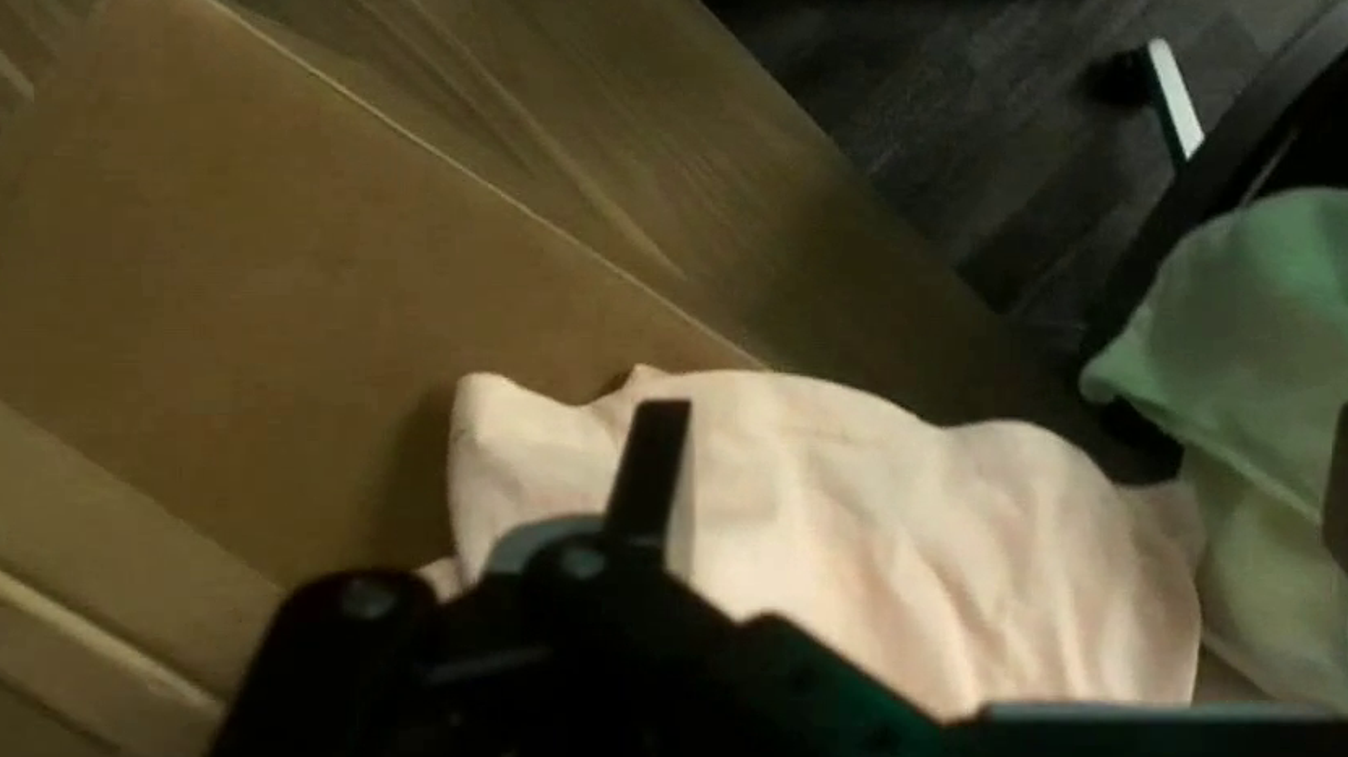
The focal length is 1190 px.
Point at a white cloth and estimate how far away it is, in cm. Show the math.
Position in the image: (949, 545)
Edge pixels: (449, 457), (1197, 615)
Apparent size = sqrt((1197 - 449)^2 + (615 - 457)^2) = 765 px
Real size ≈ 24.1 cm
Depth = focal length * real size / apparent size = 1190 * 24.1 / 765 = 37.5 cm
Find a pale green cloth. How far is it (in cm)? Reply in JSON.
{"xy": [1339, 299], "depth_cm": 38.6}
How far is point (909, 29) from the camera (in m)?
1.368
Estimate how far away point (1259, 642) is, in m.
0.379
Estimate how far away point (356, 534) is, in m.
0.368
